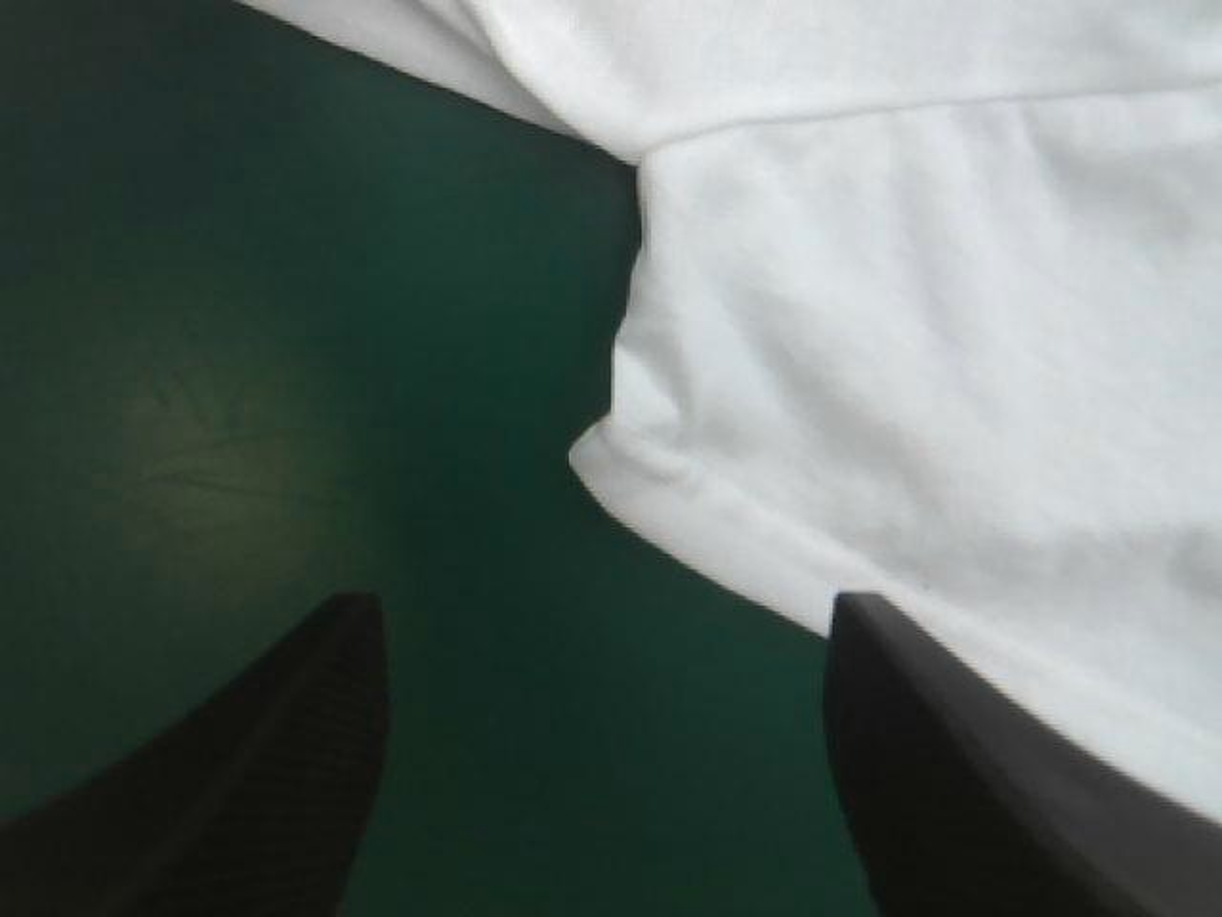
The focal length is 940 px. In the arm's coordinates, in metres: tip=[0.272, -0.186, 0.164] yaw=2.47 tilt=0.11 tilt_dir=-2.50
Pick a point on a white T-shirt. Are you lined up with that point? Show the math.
White T-shirt: pixel (919, 346)
Going straight down, the gripper lands at: (597, 456)
Error right in the image ≈ 0.068 m
Error up in the image ≈ 0.022 m
Image right, in the arm's axes = (cos(yaw), sin(yaw)) = (cos(2.47), sin(2.47)) = (-0.783, 0.622)
Image up, in the arm's axes = (-sin(yaw), cos(yaw)) = (-0.622, -0.783)
Move = error right × image right + error up × image up = 0.068 × (-0.783, 0.622) + 0.022 × (-0.622, -0.783) = (-0.067, 0.025) m
Target = tip + move = (0.272, -0.186) + (-0.067, 0.025) = (0.205, -0.161) m
Distance to move = √((-0.067)² + 0.025²) = 0.072 m
Lined up (within 0.02 m)? 0.072 ≥ 0.02, so no
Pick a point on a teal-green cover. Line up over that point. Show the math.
Teal-green cover: pixel (287, 384)
Going straight down, the gripper lands at: (597, 456)
Error right in the image ≈ -0.065 m
Error up in the image ≈ 0.017 m
Image right, in the arm's axes = (cos(yaw), sin(yaw)) = (cos(2.47), sin(2.47)) = (-0.783, 0.622)
Image up, in the arm's axes = (-sin(yaw), cos(yaw)) = (-0.622, -0.783)
Move = error right × image right + error up × image up = -0.065 × (-0.783, 0.622) + 0.017 × (-0.622, -0.783) = (0.040, -0.054) m
Target = tip + move = (0.272, -0.186) + (0.040, -0.054) = (0.312, -0.240) m
Distance to move = √(0.040² + (-0.054)²) = 0.067 m
Lined up before moving (within 0.02 m)? 0.067 ≥ 0.02, so no
